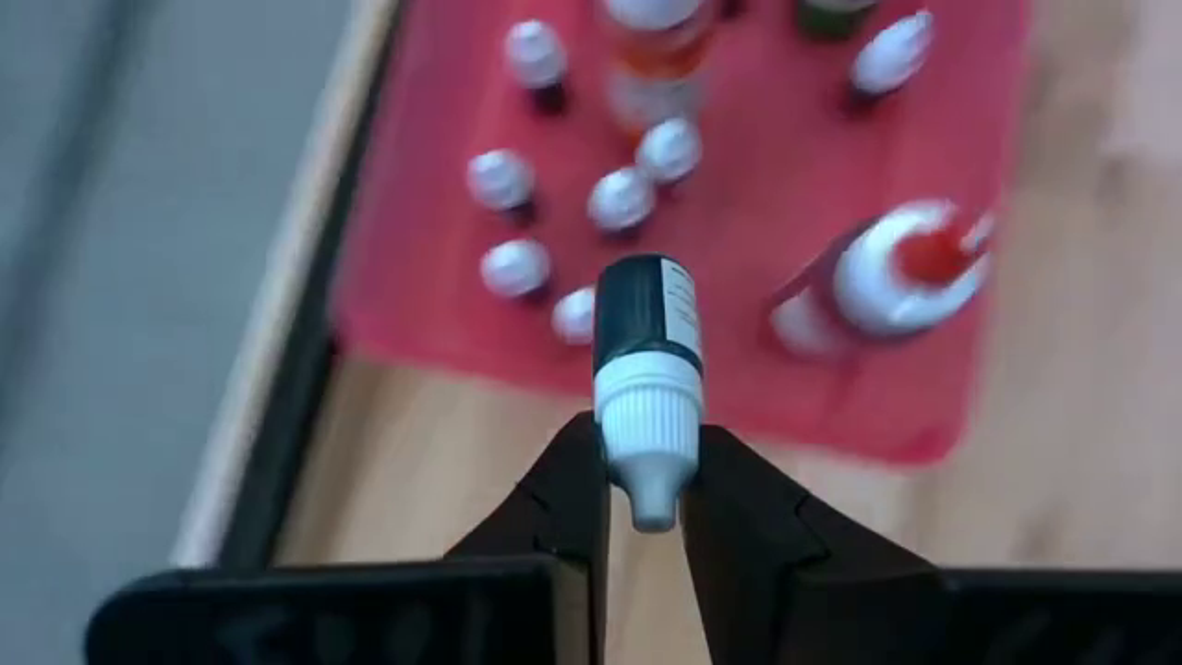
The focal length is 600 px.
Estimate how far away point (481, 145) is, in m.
0.251
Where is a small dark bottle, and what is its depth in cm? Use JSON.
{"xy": [645, 351], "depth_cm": 9.3}
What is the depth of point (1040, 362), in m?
0.222
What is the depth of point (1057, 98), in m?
0.231
